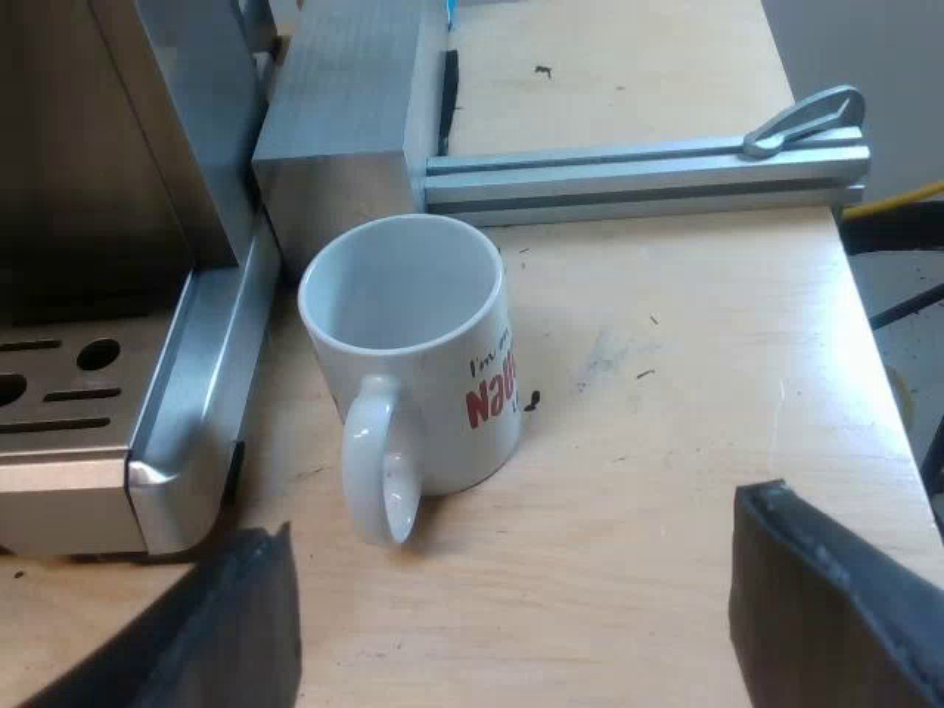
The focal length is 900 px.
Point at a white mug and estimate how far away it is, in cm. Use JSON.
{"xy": [415, 370], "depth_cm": 33.3}
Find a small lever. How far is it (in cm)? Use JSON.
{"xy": [804, 120], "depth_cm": 48.5}
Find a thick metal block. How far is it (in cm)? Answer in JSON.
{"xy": [334, 105], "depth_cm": 47.1}
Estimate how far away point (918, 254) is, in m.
1.586
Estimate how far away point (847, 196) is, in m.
0.494
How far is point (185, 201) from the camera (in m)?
0.409
